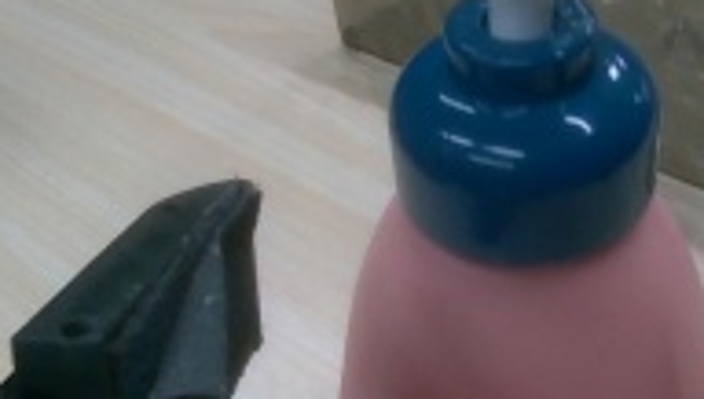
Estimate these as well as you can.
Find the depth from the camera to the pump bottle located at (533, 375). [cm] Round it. 11 centimeters, roughly.
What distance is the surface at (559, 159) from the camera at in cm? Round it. 10 centimeters, roughly.
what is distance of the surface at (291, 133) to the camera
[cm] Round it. Its depth is about 32 centimeters.
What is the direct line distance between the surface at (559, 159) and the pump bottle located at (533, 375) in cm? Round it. It comes to 3 centimeters.
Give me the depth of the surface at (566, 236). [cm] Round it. I'd say 10 centimeters.
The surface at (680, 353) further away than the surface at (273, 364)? no
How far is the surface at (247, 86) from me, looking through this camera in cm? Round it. Estimated at 35 centimeters.
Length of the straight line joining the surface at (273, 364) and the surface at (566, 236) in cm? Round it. About 15 centimeters apart.
